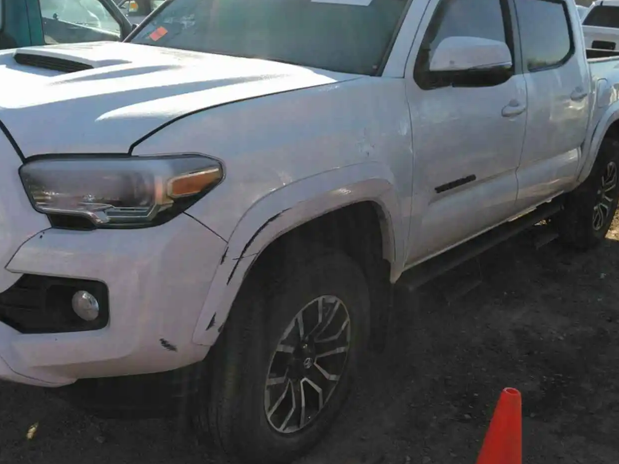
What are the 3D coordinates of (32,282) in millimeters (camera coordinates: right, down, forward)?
(-848, 156, 2238)

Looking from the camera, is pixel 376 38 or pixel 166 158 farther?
pixel 376 38

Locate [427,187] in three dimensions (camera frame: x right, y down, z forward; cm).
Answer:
(53, -20, 333)

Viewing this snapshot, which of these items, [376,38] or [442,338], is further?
[442,338]

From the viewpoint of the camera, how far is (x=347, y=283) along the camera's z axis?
116 inches

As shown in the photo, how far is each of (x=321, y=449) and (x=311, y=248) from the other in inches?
37.6

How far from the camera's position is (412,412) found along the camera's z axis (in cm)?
354

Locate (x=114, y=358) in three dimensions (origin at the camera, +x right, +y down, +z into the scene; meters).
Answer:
(-0.60, 0.39, 2.25)

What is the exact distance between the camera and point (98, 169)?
7.17ft

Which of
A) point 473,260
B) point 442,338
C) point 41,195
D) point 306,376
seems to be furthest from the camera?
point 473,260

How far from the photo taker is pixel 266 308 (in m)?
2.60

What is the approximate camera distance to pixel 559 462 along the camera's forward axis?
3243 millimetres

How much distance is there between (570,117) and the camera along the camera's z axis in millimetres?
4722

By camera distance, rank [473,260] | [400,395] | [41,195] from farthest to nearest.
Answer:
[473,260] > [400,395] > [41,195]

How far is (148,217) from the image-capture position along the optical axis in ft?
7.23

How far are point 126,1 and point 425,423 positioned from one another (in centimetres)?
1281

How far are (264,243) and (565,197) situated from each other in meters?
3.85

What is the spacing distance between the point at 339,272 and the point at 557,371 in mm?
1802

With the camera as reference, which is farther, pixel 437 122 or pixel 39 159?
pixel 437 122

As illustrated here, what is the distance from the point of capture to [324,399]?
308 centimetres

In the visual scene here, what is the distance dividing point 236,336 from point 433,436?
4.19 ft

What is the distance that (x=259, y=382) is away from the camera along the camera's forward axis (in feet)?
8.63

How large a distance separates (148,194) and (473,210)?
83.2 inches
